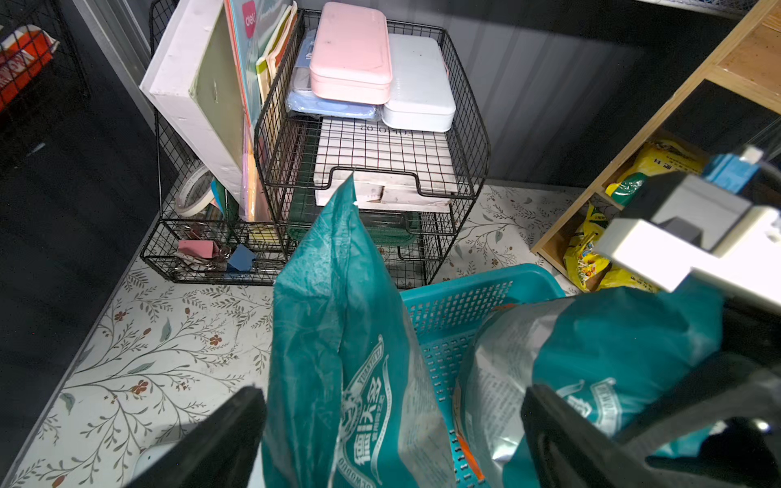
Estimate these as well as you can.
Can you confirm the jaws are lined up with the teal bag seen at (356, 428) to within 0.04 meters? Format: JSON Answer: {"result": false}
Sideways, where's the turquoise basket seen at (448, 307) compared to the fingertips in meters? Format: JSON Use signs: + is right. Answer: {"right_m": 0.082}
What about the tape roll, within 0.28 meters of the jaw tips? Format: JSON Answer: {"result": false}
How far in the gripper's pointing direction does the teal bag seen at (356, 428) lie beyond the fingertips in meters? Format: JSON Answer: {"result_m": 0.024}
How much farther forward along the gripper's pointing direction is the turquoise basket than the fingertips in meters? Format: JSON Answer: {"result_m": 0.238}
